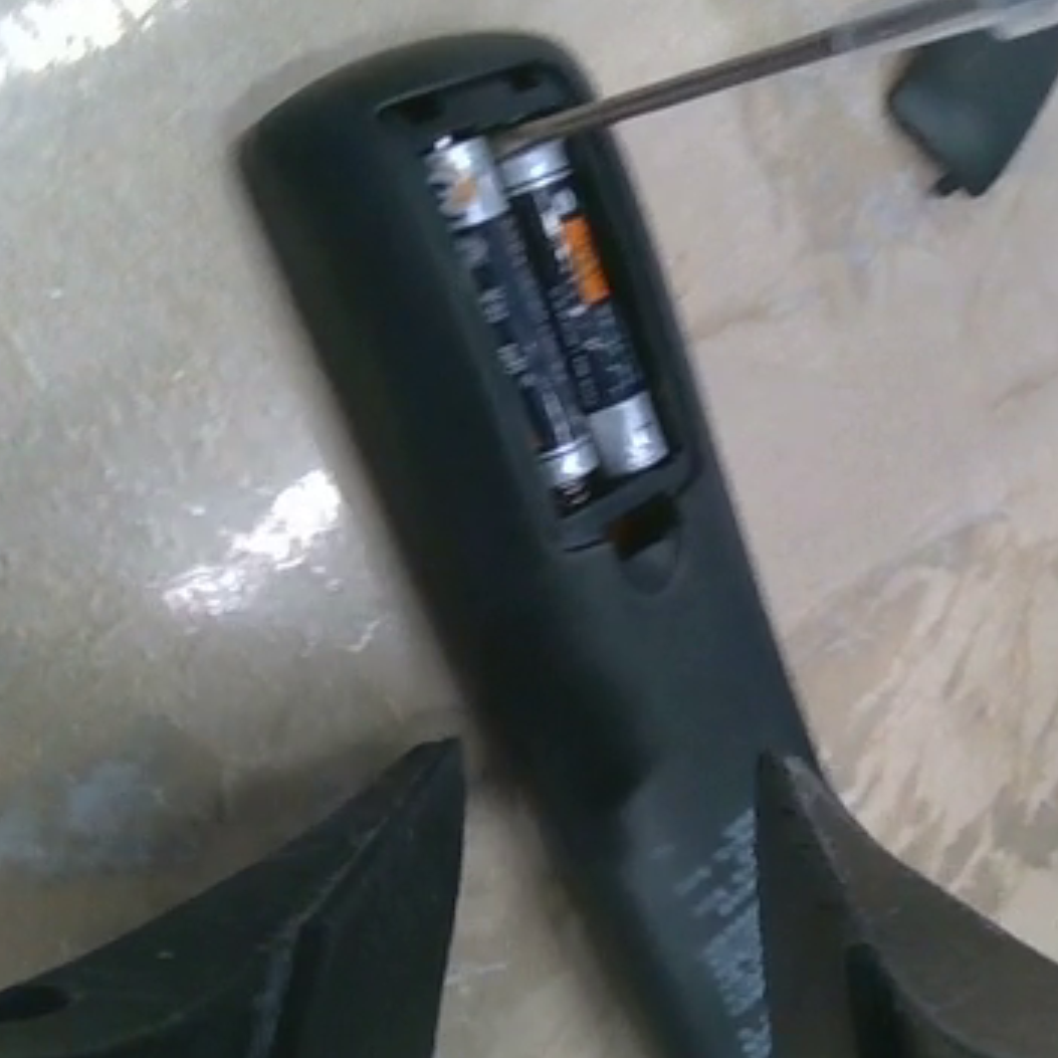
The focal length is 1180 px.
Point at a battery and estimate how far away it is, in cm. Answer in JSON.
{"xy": [607, 378], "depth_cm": 15.3}
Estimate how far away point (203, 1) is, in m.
0.133
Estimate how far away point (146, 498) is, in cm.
13.5
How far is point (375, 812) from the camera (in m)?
0.118
